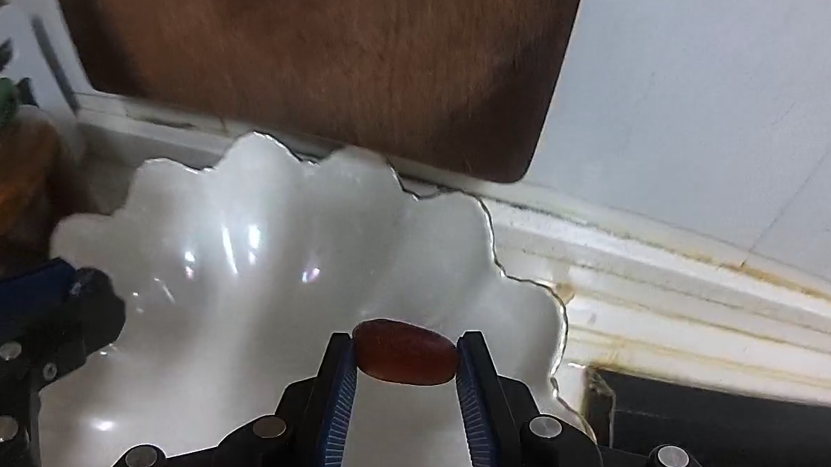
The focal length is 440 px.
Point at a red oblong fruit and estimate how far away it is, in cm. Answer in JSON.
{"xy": [405, 352], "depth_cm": 11.4}
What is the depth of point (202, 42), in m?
0.166
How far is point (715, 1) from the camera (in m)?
0.114
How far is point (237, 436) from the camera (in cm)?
7.3
